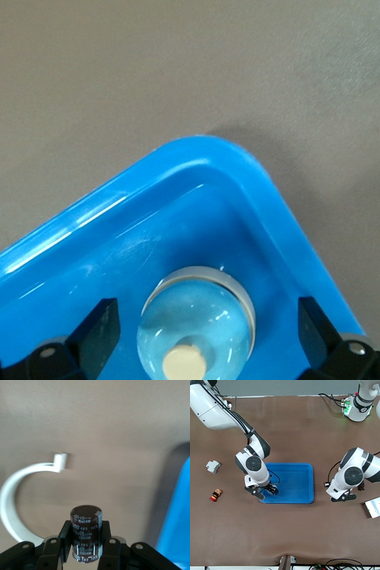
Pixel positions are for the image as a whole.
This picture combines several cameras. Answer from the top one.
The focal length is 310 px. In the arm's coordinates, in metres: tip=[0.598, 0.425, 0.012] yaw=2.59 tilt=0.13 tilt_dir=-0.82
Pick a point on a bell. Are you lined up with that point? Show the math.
Bell: at (197, 322)
Going straight down, the gripper lands at: (208, 303)
Error right in the image: about -0.001 m
Error up in the image: about -0.001 m
Image right, in the arm's axes = (cos(yaw), sin(yaw)) = (cos(2.59), sin(2.59)) = (-0.852, 0.524)
Image up, in the arm's axes = (-sin(yaw), cos(yaw)) = (-0.524, -0.852)
Move = error right * image right + error up * image up = -0.001 * (-0.852, 0.524) + (-0.001) * (-0.524, -0.852) = (0.001, 0.000) m
New position = tip + move = (0.598, 0.425) + (0.001, 0.000) = (0.599, 0.425) m
Length of the move = sqrt(0.001^2 + 0.000^2) = 0.001 m
Lined up (within 0.02 m)? 0.001 < 0.02, so yes
